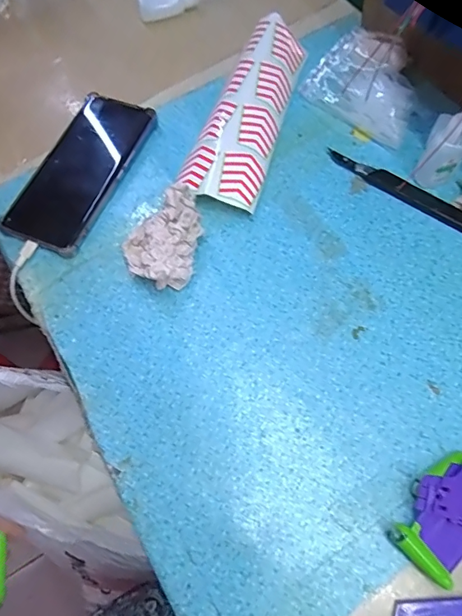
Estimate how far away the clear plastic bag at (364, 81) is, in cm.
42.6
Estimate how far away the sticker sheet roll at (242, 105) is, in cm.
42.3
